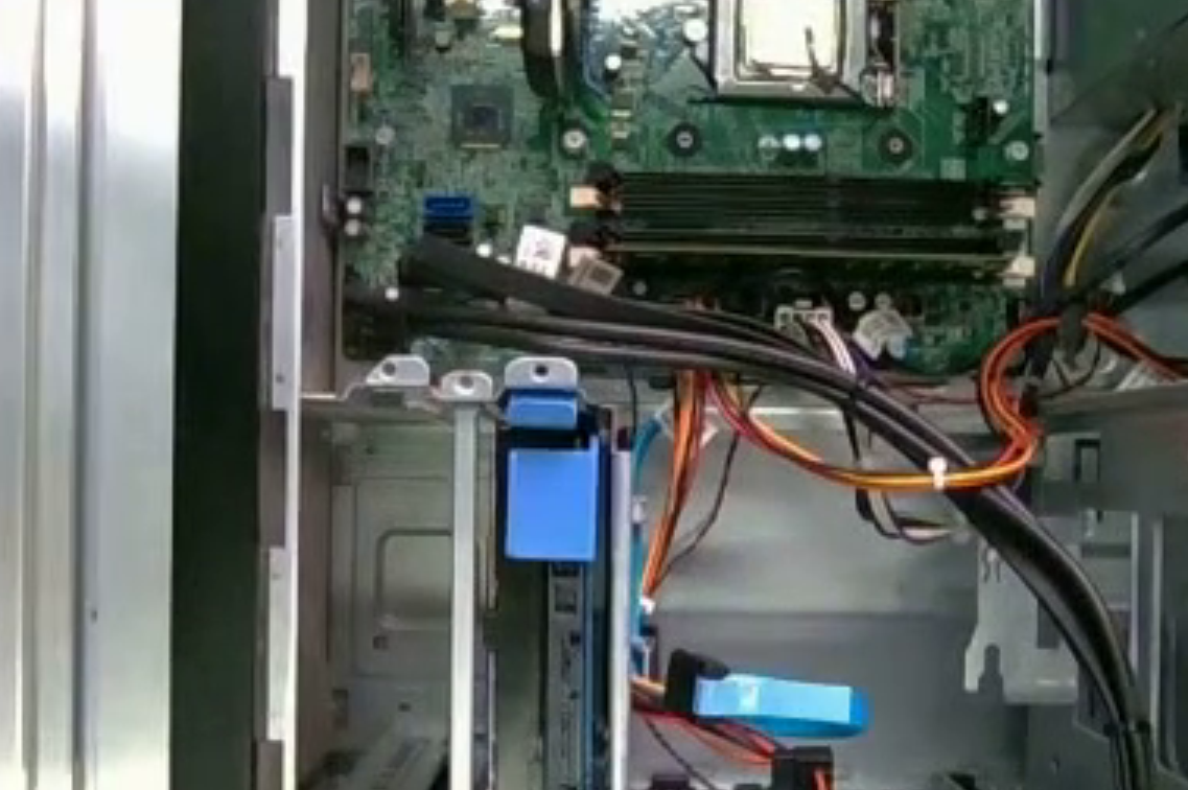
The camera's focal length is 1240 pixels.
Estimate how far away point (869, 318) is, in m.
0.424
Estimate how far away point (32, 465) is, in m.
0.449
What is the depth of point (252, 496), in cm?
27.6
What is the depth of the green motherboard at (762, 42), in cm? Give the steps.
True size ≈ 24.3 cm
Opposite edges: (349, 42), (1035, 42)
Size in pixels = 1035 − 349 = 686 px
Distance from the camera = focal length × true size / size in pixels = 1240 × 24.3 / 686 = 43.9 cm
